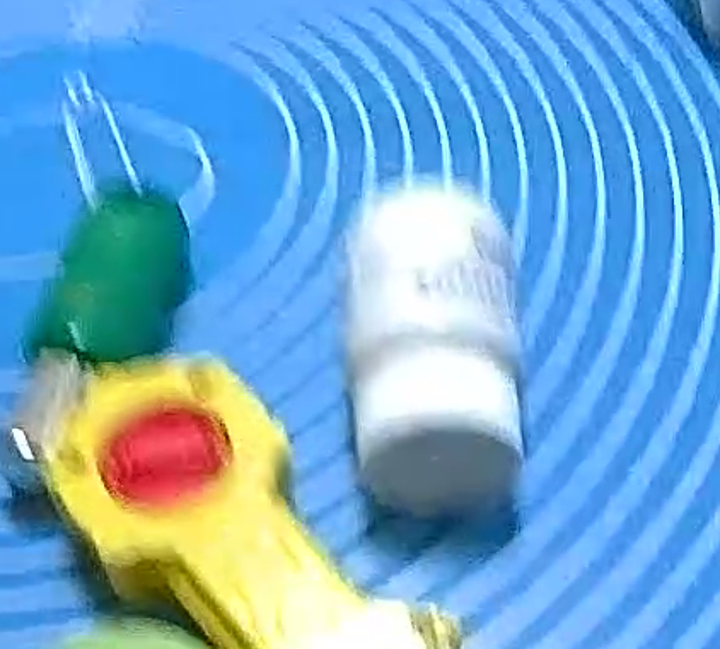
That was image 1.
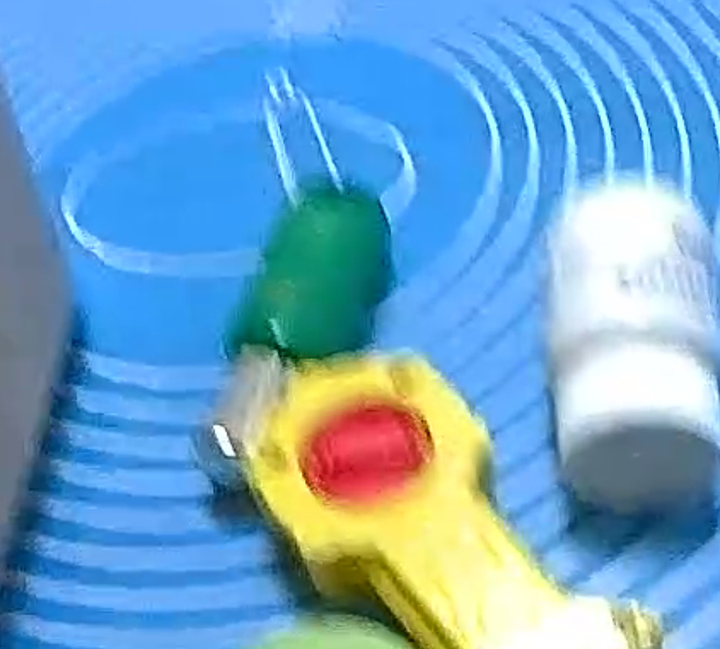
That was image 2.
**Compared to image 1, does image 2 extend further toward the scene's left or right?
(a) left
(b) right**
a

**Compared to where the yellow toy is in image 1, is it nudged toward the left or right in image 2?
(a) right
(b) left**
a

